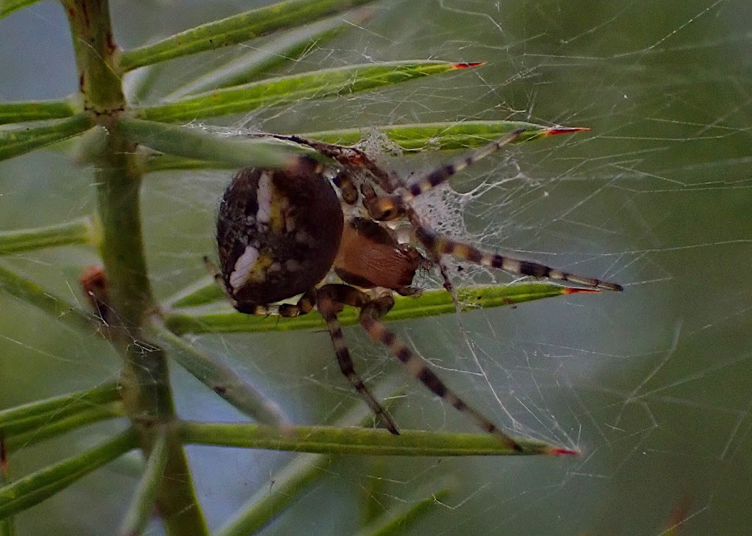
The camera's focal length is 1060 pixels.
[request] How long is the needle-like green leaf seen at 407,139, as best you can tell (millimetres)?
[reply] roughly 11 millimetres
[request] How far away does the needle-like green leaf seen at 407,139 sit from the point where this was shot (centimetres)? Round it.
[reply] roughly 3 centimetres
